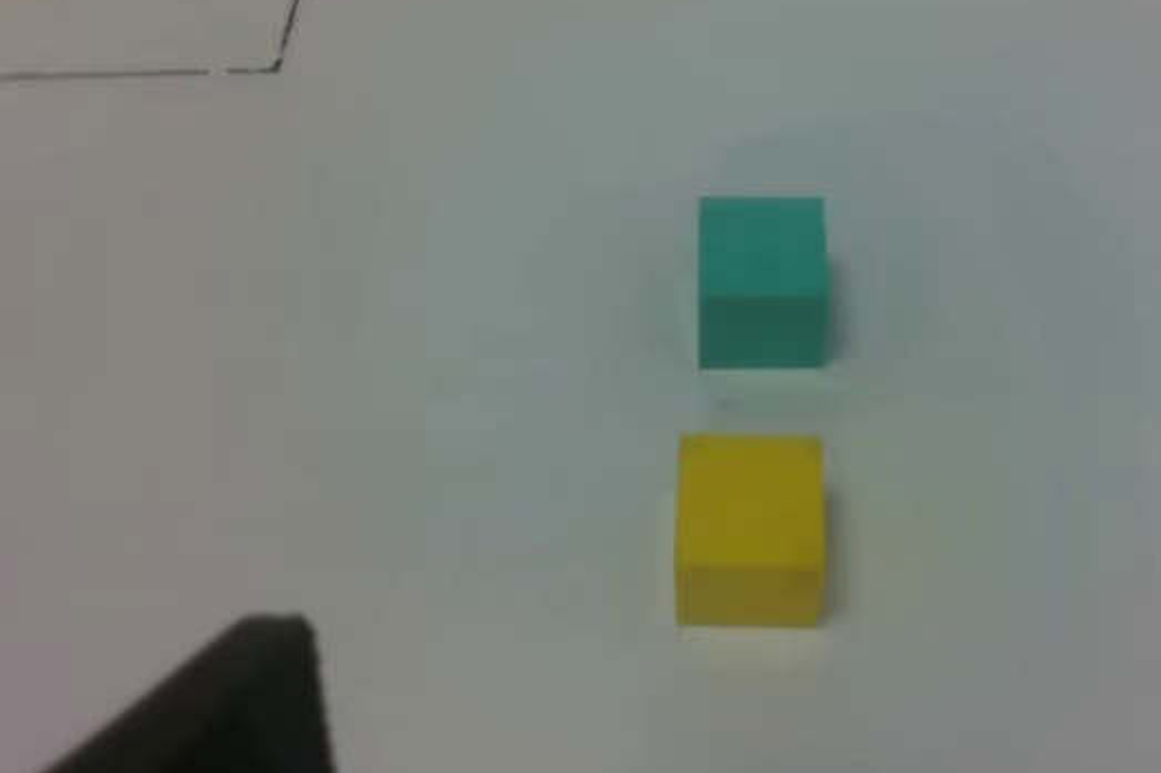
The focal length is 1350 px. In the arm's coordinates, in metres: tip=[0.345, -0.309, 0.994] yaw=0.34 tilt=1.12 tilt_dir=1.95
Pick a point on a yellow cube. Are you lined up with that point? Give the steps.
Yellow cube: at (752, 530)
Going straight down, the gripper lands: below the image
Gap right in the image ≈ 0.002 m
Gap up in the image ≈ 0.139 m
Image right, in the arm's axes = (cos(yaw), sin(yaw)) = (cos(0.34), sin(0.34)) = (0.943, 0.333)
Image up, in the arm's axes = (-sin(yaw), cos(yaw)) = (-0.333, 0.943)
Move = gap right · image right + gap up · image up = 0.002 · (0.943, 0.333) + 0.139 · (-0.333, 0.943) = (-0.044, 0.132) m
Target = tip + move = (0.345, -0.309) + (-0.044, 0.132) = (0.301, -0.177) m
Distance to move = √((-0.044)² + 0.132²) = 0.139 m
Lined up (within 0.02 m)? 0.139 ≥ 0.02, so no
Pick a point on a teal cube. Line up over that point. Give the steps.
Teal cube: at (765, 277)
Going straight down, the gripper lands: below the image
Gap right in the image ≈ 0.009 m
Gap up in the image ≈ 0.226 m
Image right, in the arm's axes = (cos(yaw), sin(yaw)) = (cos(0.34), sin(0.34)) = (0.943, 0.333)
Image up, in the arm's axes = (-sin(yaw), cos(yaw)) = (-0.333, 0.943)
Move = gap right · image right + gap up · image up = 0.009 · (0.943, 0.333) + 0.226 · (-0.333, 0.943) = (-0.067, 0.216) m
Target = tip + move = (0.345, -0.309) + (-0.067, 0.216) = (0.278, -0.093) m
Distance to move = √((-0.067)² + 0.216²) = 0.226 m
Lined up to begin with (within 0.02 m)? 0.226 ≥ 0.02, so no
